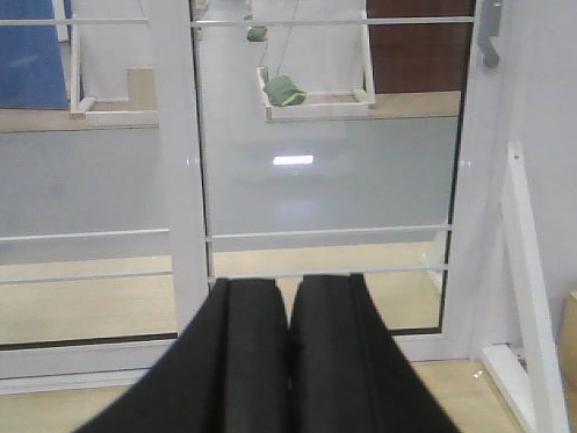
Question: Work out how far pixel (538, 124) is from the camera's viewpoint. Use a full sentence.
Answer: The z-distance from the camera to pixel (538, 124) is 1.27 meters.

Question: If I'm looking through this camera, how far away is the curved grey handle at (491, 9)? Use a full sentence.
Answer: The curved grey handle at (491, 9) appears at a camera distance of 1.15 meters.

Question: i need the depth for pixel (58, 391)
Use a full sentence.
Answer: The scene depth at pixel (58, 391) is 1.43 meters.

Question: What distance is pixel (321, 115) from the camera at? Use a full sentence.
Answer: Judging by eye, pixel (321, 115) is 1.23 meters from the camera.

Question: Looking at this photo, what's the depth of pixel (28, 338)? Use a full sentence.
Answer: In camera coordinates, pixel (28, 338) has a depth of 1.44 meters.

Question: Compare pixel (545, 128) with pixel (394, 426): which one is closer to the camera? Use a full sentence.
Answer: Between pixel (545, 128) and pixel (394, 426), the lens is nearest to pixel (394, 426).

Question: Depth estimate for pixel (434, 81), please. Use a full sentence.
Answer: The camera is separated from pixel (434, 81) by 1.23 meters.

